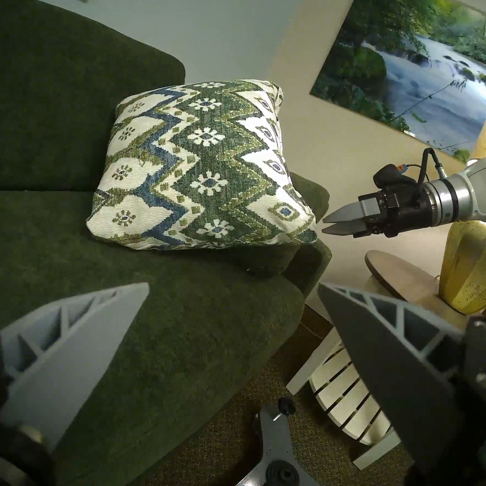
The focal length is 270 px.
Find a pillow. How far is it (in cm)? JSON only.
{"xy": [195, 176], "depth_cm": 43.9}
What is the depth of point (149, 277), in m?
0.455
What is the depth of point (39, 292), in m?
0.323
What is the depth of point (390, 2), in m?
1.243
